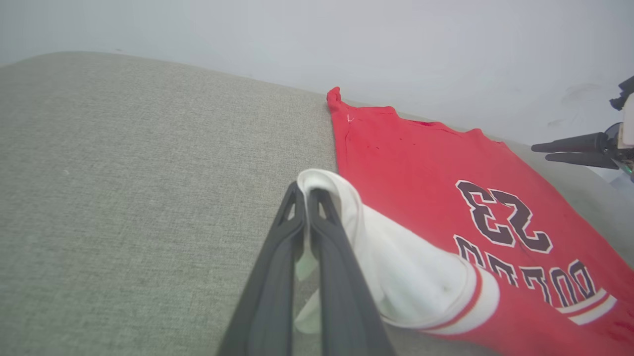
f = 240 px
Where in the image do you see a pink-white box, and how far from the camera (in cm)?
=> can't see any pink-white box
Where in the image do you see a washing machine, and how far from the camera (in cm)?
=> no washing machine visible
